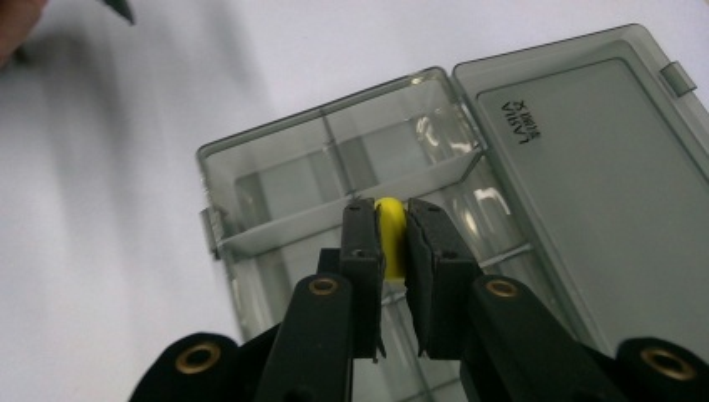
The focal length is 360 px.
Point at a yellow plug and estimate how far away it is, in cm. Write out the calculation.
Position in the image: (390, 206)
Edges: (388, 199), (400, 282)
Span in pixels = sqrt((400 - 388)**2 + (282 - 199)**2) = 84 px
Actual span ~ 2.2 cm
Depth = focal length * actual span / span in pixels = 360 * 2.2 / 84 = 9.4 cm
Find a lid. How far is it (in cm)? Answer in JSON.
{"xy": [589, 113], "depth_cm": 20.9}
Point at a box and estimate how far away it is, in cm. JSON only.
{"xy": [542, 141], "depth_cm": 19.9}
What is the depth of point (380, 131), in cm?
21.7
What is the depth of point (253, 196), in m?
0.21
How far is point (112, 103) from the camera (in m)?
0.23
